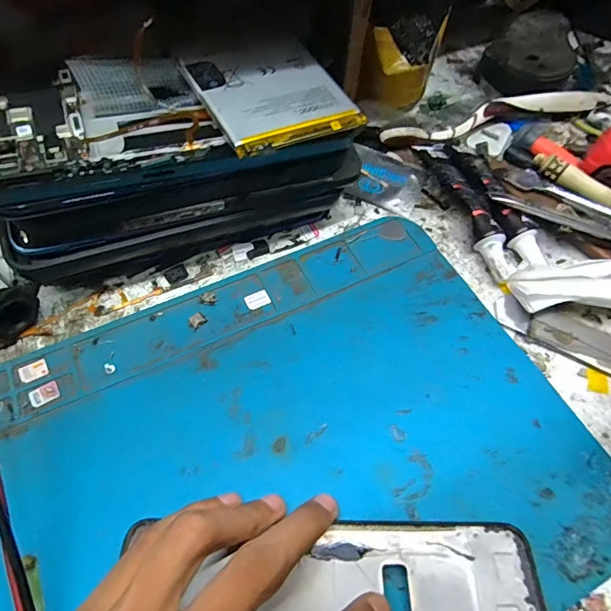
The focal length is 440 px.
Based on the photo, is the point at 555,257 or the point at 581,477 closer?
the point at 581,477

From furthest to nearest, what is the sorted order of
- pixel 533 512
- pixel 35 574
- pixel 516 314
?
1. pixel 516 314
2. pixel 533 512
3. pixel 35 574

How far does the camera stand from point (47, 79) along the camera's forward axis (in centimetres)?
18.7

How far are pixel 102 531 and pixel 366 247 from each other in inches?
7.51

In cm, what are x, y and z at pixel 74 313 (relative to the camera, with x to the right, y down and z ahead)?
(-12.1, 0.4, 22.7)

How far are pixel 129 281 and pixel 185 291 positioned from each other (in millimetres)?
32

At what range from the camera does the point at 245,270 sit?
0.805 feet

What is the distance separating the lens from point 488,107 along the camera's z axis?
11.76 inches

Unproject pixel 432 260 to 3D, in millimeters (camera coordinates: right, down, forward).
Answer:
(73, -26, 254)

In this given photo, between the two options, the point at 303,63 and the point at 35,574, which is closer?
the point at 35,574

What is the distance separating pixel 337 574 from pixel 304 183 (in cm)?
17.7

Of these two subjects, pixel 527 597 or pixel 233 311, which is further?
pixel 233 311

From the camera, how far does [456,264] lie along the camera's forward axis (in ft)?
0.844

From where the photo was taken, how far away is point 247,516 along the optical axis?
0.538 ft

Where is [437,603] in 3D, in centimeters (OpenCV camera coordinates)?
(4.9, 11.2, 16.5)

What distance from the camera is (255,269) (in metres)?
0.245

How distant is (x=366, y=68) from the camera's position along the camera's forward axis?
11.22 inches

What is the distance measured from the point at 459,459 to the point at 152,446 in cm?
13.9

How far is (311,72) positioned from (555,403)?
0.645 feet

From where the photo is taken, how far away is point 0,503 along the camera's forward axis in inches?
5.91

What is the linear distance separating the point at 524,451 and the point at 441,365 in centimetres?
5.2

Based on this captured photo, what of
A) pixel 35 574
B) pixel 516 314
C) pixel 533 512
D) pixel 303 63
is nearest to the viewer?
pixel 35 574

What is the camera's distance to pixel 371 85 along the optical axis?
29.3 cm
